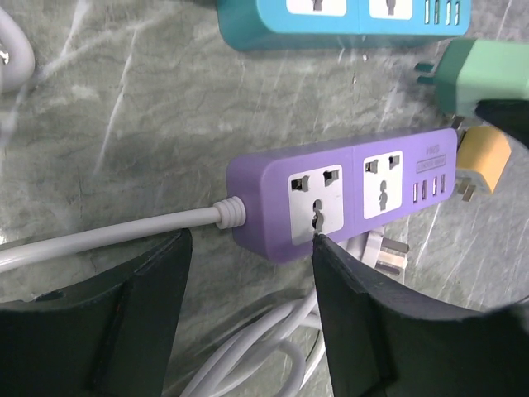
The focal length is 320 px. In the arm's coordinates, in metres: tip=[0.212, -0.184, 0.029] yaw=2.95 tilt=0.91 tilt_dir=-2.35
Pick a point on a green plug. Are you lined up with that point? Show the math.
Green plug: pixel (476, 70)
Going straight down, the gripper lands at: (250, 239)
Offset right in the picture ≈ 0.113 m
Offset up in the picture ≈ 0.083 m
Picture right, in the arm's axes = (cos(yaw), sin(yaw)) = (cos(2.95), sin(2.95)) = (-0.982, 0.190)
Picture up, in the arm's axes = (-sin(yaw), cos(yaw)) = (-0.190, -0.982)
Move = offset right × picture right + offset up × picture up = 0.113 × (-0.982, 0.190) + 0.083 × (-0.190, -0.982) = (-0.127, -0.060) m
New position = tip + move = (0.212, -0.184) + (-0.127, -0.060) = (0.085, -0.244) m
Distance to move = √((-0.127)² + (-0.060)²) = 0.140 m
Lined up (within 0.02 m)? 0.140 ≥ 0.02, so no
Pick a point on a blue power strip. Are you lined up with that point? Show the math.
Blue power strip: pixel (252, 24)
Going straight down, the gripper lands at: (250, 239)
Offset right in the picture ≈ -0.004 m
Offset up in the picture ≈ 0.090 m
Picture right, in the arm's axes = (cos(yaw), sin(yaw)) = (cos(2.95), sin(2.95)) = (-0.982, 0.190)
Picture up, in the arm's axes = (-sin(yaw), cos(yaw)) = (-0.190, -0.982)
Move = offset right × picture right + offset up × picture up = -0.004 × (-0.982, 0.190) + 0.090 × (-0.190, -0.982) = (-0.013, -0.089) m
New position = tip + move = (0.212, -0.184) + (-0.013, -0.089) = (0.199, -0.273) m
Distance to move = √((-0.013)² + (-0.089)²) = 0.090 m
Lined up (within 0.02 m)? 0.090 ≥ 0.02, so no
